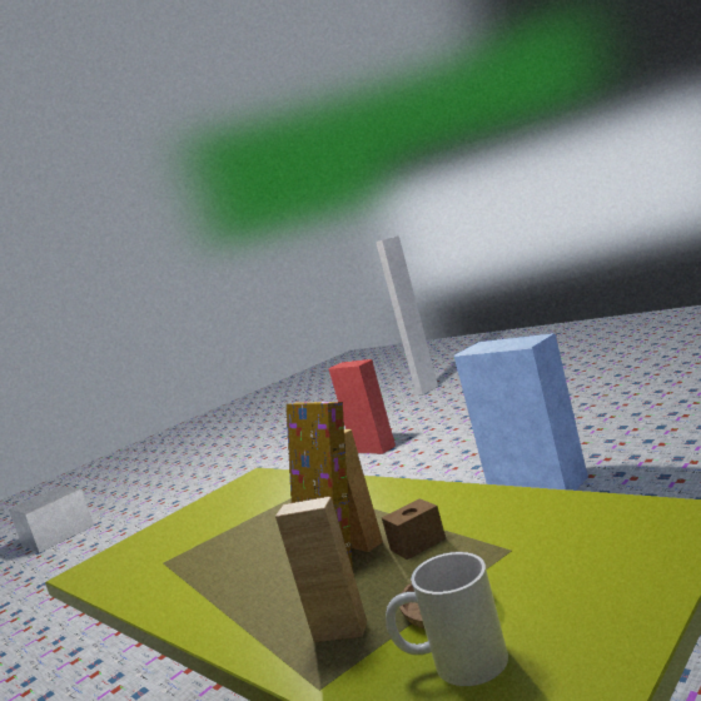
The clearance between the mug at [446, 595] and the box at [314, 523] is 85 mm.
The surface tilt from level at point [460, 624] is 90 degrees.
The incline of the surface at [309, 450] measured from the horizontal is 74 degrees.
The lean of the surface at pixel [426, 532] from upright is 0 degrees.
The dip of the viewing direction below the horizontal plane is 8 degrees.
